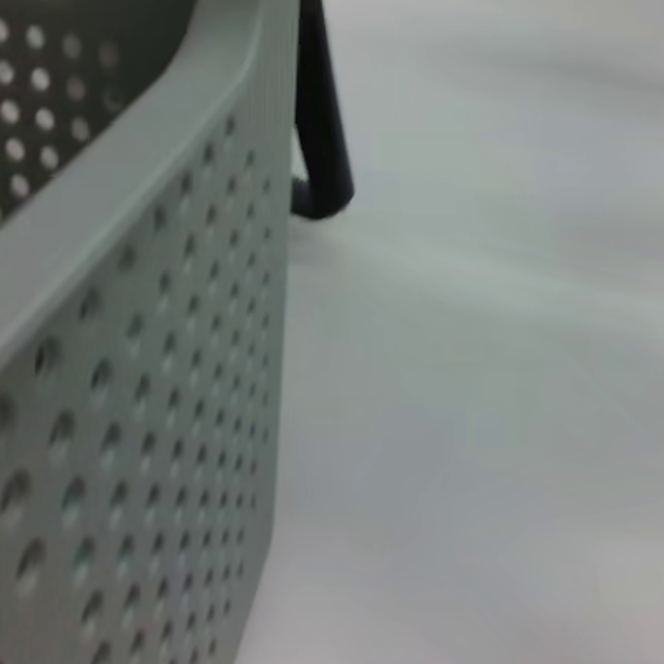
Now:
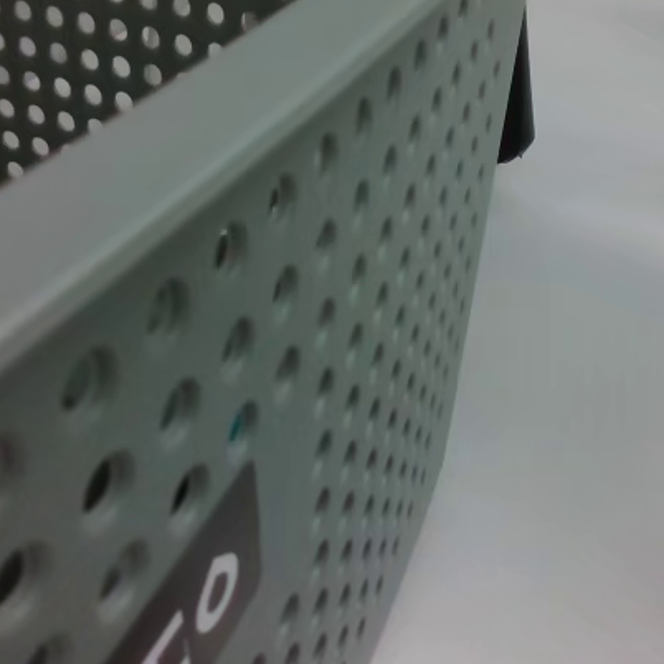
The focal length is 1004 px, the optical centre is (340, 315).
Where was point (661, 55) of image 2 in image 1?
[478, 87]
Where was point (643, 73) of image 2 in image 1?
[461, 107]
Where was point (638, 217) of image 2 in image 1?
[457, 258]
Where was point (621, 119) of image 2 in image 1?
[441, 157]
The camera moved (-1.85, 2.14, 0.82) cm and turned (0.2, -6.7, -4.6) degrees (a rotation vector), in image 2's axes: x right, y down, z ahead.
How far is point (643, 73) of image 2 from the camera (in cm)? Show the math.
In image 1: (461, 107)
Lens distortion: small
With the camera's turn undone = (461, 107) rotated by (-0.2, 6.7, 4.6) degrees = (599, 121)
Shift in y = 121 - 73 = 48 px
Pixels from centre = 121 - 315 = -194 px
Depth = (focal length * move down - pixels from centre * move ahead) / shift = (1004 * 2.14 - (-194) * 0.82) / 48 = (2148.56 - (-159.08)) / 48 = 2307.64 / 48 = 48.1 cm
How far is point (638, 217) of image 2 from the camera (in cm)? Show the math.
In image 1: (457, 258)
Lens distortion: small
With the camera's turn undone = (457, 258) rotated by (-0.2, 6.7, 4.6) degrees = (582, 275)
Shift in y = 275 - 217 = 58 px
Pixels from centre = 275 - 315 = -40 px
Depth = (focal length * move down - pixels from centre * move ahead) / shift = (1004 * 2.14 - (-40) * 0.82) / 58 = (2148.56 - (-32.8)) / 58 = 2181.36 / 58 = 37.6 cm
